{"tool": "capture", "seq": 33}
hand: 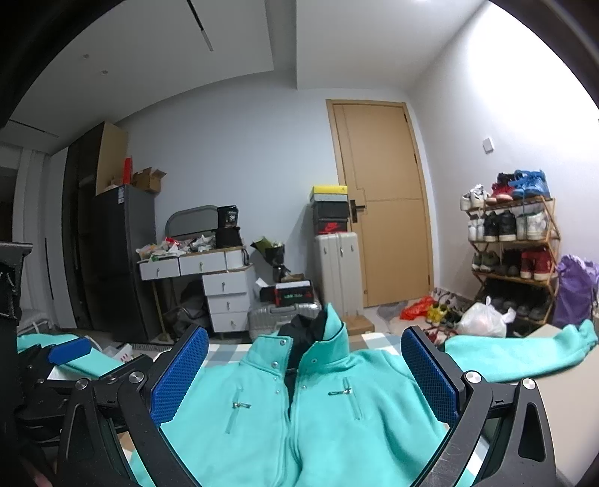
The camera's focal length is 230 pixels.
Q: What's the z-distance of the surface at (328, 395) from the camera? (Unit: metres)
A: 0.36
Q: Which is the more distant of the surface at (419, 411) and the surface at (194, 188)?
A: surface at (194, 188)
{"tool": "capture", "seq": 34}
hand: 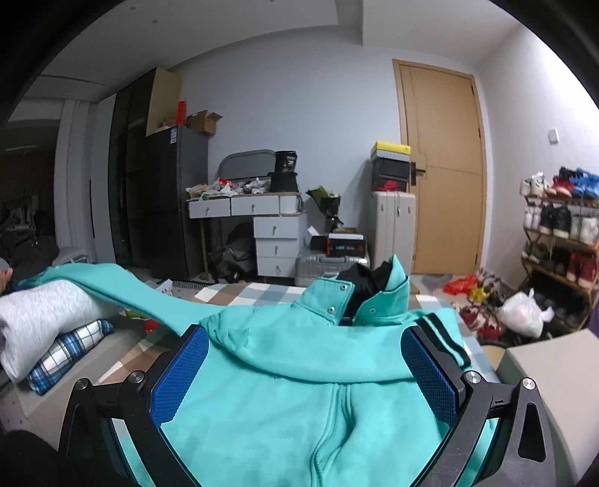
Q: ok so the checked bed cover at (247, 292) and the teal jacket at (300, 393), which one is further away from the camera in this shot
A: checked bed cover
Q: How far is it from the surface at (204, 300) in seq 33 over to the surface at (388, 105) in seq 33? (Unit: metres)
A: 2.58
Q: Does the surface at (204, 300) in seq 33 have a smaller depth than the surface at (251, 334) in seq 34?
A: No
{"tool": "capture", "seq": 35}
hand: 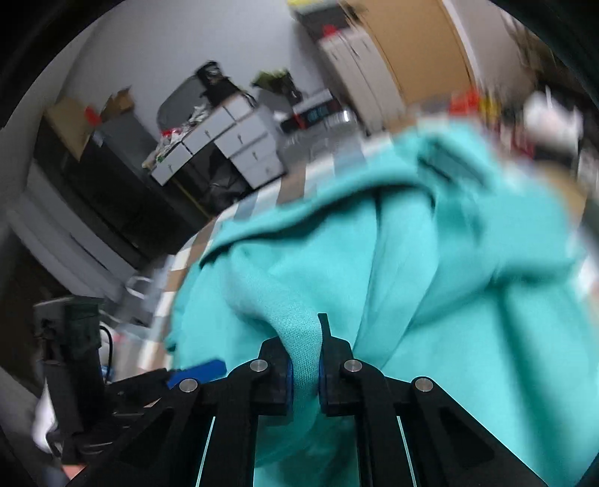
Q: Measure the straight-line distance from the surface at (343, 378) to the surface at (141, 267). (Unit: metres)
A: 2.91
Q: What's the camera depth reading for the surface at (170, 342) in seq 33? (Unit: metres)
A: 1.59
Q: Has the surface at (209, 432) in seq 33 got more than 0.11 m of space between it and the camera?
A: Yes
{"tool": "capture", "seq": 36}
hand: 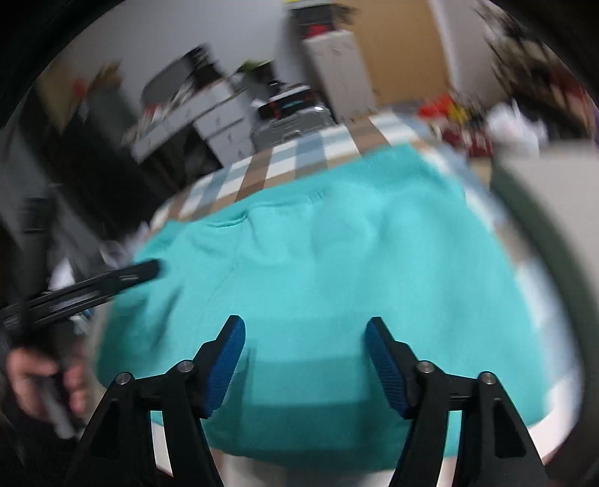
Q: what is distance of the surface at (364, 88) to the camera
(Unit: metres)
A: 1.04
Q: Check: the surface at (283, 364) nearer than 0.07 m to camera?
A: No
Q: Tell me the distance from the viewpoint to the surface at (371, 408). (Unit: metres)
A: 0.10
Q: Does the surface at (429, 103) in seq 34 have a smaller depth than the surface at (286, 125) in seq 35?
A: No
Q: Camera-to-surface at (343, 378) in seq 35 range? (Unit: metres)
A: 0.08
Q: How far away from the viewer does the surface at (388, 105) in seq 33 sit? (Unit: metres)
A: 1.93
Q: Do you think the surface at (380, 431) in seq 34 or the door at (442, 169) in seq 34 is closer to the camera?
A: surface at (380, 431) in seq 34
